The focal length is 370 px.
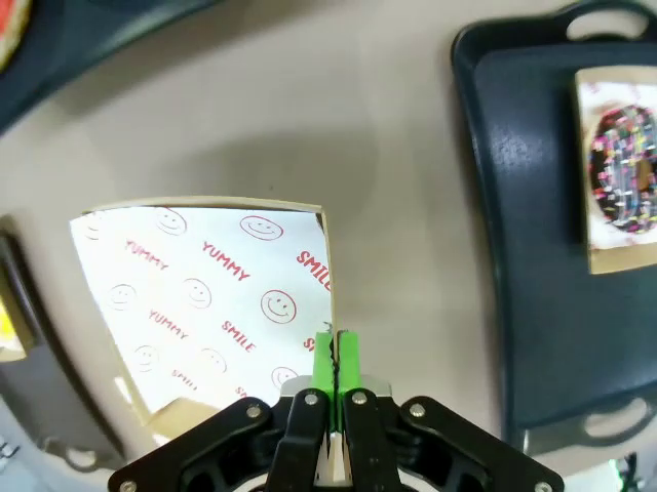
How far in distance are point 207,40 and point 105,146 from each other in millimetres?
134

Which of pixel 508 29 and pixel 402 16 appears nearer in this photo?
pixel 508 29

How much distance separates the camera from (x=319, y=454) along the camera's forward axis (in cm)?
8.2

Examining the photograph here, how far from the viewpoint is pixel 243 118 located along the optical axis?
0.865 ft

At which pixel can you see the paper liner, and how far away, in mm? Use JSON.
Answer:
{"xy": [205, 296], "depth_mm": 160}

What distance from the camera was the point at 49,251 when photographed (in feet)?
1.098

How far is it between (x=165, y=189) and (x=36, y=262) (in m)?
0.225

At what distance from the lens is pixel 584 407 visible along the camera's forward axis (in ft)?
0.989

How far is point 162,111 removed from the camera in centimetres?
26.9

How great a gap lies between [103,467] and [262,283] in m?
0.536

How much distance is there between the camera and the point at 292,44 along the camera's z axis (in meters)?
0.241

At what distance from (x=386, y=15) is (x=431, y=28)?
0.109ft

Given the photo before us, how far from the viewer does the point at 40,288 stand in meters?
0.356

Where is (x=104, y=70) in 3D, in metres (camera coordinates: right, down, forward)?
(-0.203, -0.166, 0.263)

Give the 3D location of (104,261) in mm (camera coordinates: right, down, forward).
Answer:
(-115, 4, 167)

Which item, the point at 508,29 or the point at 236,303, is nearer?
the point at 236,303

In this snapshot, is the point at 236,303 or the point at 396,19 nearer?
the point at 236,303

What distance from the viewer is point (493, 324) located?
0.953 ft
